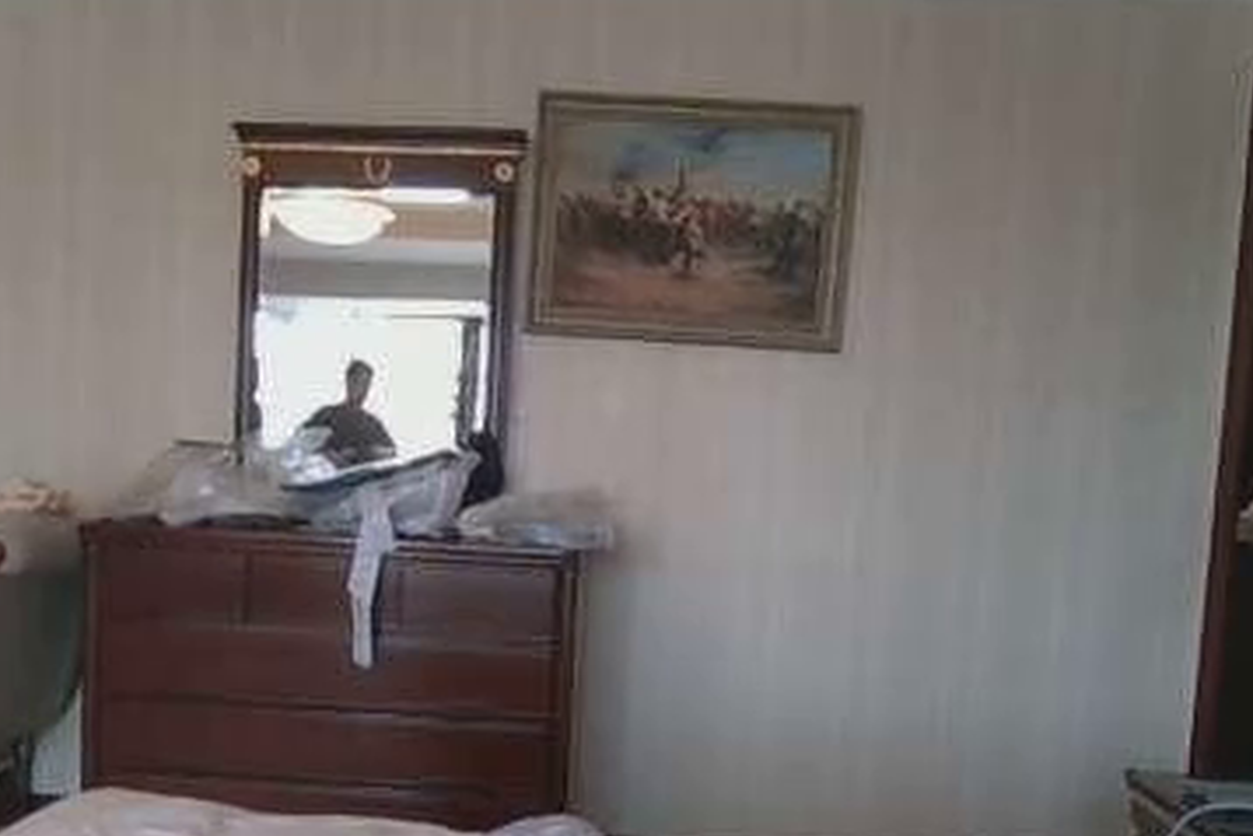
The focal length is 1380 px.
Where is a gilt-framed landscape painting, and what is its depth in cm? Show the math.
Location: (694, 218)
Opposite edges: (536, 211), (847, 229)
Size in pixels = sqrt((847 - 536)^2 + (229 - 211)^2) = 312 px
Actual size ≈ 79.5 cm
Depth = focal length * actual size / size in pixels = 1380 * 79.5 / 312 = 351.6 cm
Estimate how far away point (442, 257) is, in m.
3.540
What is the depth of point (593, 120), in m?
3.509
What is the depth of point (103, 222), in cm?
365.7
